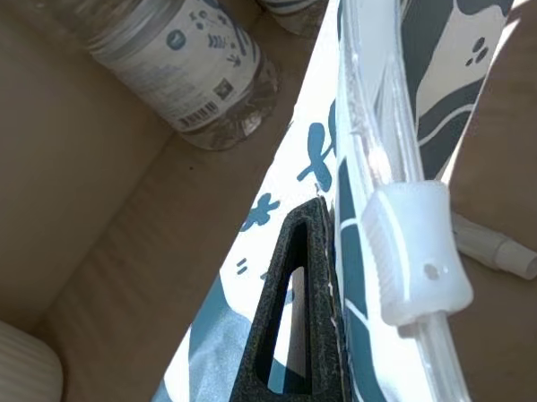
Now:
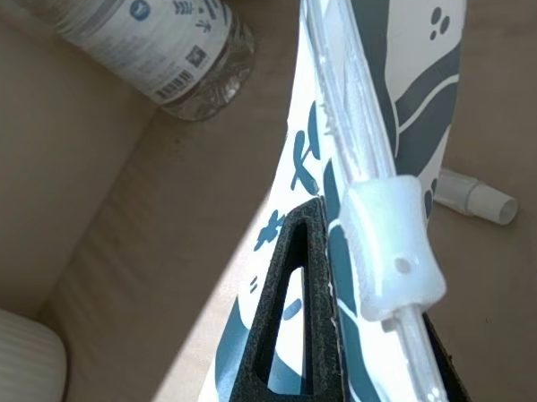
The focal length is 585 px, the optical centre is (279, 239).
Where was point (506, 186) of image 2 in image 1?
[531, 244]
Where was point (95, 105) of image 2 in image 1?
[113, 125]
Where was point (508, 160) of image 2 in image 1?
[533, 218]
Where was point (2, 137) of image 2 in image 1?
[19, 148]
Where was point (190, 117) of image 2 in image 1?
[208, 146]
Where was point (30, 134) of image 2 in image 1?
[46, 148]
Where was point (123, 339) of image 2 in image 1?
[125, 361]
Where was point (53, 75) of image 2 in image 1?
[76, 92]
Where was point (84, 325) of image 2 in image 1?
[83, 344]
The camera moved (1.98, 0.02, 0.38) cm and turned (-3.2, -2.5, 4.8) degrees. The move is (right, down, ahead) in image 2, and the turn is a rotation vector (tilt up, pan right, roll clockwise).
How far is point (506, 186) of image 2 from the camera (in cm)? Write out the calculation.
Same point in image 1: (531, 244)
Lens distortion: small
Without the rotation = (531, 244) rotated by (3.2, 2.5, -4.8) degrees = (561, 188)
Parallax in x = 561 − 506 = 55 px
Pixels from centre = 561 − 279 = 282 px
Depth = (focal length × move right − pixels from centre × move ahead) / parallax = (585 × 1.98 − 282 × 0.38) / 55 = (1158.3 − 107.16) / 55 = 1051.14 / 55 = 19.1 cm
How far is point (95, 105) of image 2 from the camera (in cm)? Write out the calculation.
Same point in image 1: (113, 125)
Lens distortion: small
Without the rotation = (113, 125) rotated by (3.2, 2.5, -4.8) degrees = (128, 106)
Parallax in x = 128 − 95 = 33 px
Pixels from centre = 128 − 279 = -151 px
Depth = (focal length × move right − pixels from centre × move ahead) / parallax = (585 × 1.98 − (-151) × 0.38) / 33 = (1158.3 − (-57.38)) / 33 = 1215.68 / 33 = 36.8 cm
